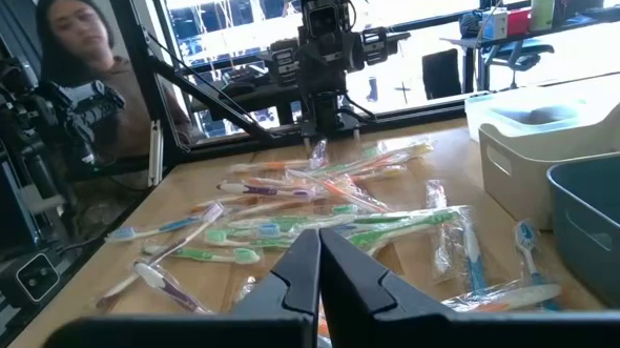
gripper advance needed to reach the blue bin at pixel (585, 180): 19 centimetres
the blue bin at pixel (585, 180) L/R of the jaws: right
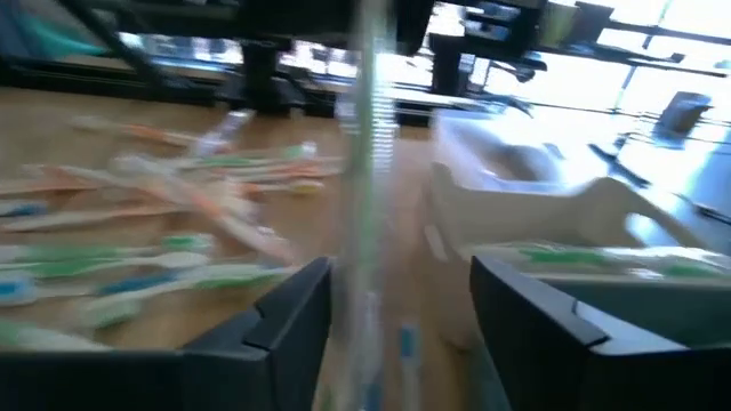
gripper advance needed to reach the toothbrush at pixel (66, 218): 18 centimetres
the toothbrush at pixel (66, 218) L/R of the jaws: left
